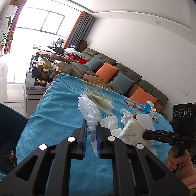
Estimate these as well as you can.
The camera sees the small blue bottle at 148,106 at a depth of 55 centimeters.
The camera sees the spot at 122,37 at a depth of 218 centimeters.
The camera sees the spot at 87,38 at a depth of 325 centimeters.
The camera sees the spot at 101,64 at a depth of 220 centimeters.
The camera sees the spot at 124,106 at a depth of 47 centimeters.
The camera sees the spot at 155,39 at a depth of 153 centimeters.
